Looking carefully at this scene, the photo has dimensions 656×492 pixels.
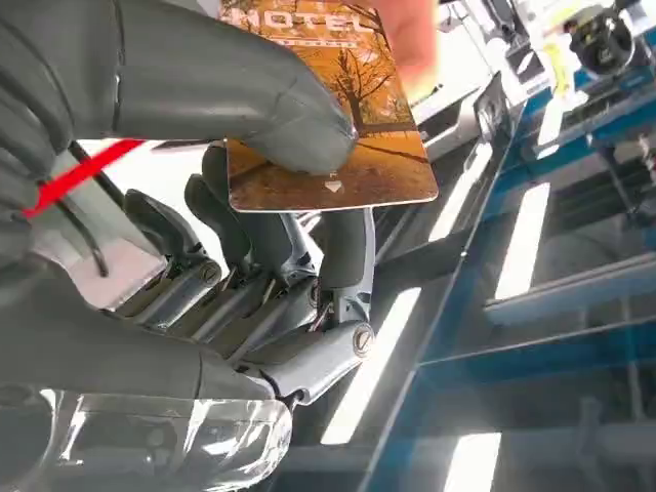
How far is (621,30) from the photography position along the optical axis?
67.72 inches

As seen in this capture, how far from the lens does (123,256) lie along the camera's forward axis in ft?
4.87

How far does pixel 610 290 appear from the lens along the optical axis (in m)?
2.29

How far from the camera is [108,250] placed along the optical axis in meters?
1.46

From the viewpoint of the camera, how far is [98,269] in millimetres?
1425

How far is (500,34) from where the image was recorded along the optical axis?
6.183ft

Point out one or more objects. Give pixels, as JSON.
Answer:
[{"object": "orange card", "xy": [381, 167]}]

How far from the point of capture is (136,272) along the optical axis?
1488mm

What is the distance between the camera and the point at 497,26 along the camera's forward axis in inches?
73.21

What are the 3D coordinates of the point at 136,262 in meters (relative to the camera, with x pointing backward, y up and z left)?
(-1.501, -0.057, 0.641)
